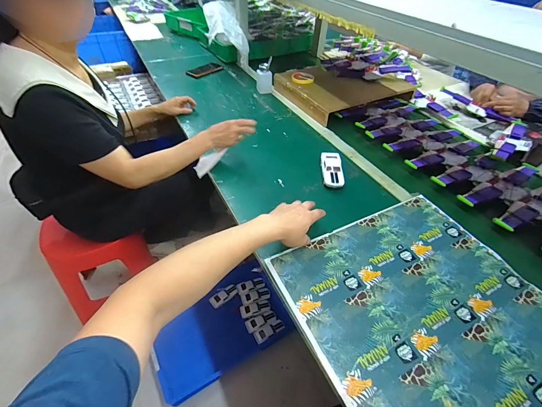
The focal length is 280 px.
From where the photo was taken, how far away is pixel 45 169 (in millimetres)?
706

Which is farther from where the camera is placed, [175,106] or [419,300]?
[175,106]

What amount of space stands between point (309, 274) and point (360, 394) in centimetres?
21.4

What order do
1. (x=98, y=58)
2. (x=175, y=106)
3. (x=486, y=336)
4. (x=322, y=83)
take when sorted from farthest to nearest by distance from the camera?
1. (x=98, y=58)
2. (x=322, y=83)
3. (x=175, y=106)
4. (x=486, y=336)

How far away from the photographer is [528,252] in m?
0.647

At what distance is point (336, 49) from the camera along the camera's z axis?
153.3cm

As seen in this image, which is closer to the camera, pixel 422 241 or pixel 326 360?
pixel 326 360

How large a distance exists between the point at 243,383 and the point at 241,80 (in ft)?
4.159

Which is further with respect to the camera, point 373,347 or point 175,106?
point 175,106

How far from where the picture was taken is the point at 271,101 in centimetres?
113.0

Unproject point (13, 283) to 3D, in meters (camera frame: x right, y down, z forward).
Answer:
(-1.265, 0.391, 1.383)

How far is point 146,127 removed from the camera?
1319 mm

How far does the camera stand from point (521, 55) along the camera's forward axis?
483mm

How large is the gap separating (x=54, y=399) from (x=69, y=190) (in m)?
0.702

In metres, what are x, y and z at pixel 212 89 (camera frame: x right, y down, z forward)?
(-0.248, -0.482, 1.187)

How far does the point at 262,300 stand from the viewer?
1296mm

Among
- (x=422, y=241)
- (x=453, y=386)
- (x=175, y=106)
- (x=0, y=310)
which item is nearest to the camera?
(x=453, y=386)

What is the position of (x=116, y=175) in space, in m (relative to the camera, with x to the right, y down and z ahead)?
(-0.376, -0.067, 0.685)

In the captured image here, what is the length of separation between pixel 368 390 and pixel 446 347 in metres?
0.161

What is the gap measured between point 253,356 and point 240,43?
51.03 inches

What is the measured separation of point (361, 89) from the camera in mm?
1112

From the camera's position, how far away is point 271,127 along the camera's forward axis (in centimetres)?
97.8

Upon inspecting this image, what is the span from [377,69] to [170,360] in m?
1.417
